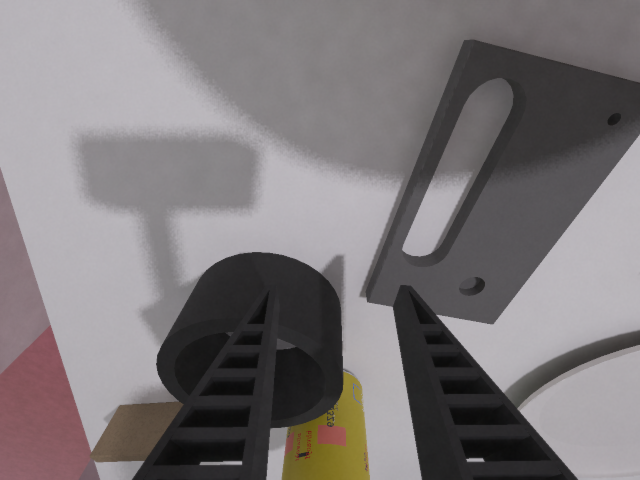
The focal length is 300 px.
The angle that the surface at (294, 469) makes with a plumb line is 0 degrees.
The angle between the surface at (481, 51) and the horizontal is 0 degrees.
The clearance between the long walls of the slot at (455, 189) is 2.4 centimetres.
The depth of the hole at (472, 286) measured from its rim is 0.6 centimetres.
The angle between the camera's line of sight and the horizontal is 57 degrees.
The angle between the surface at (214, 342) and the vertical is 0 degrees.
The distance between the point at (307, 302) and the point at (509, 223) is 10.2 centimetres.
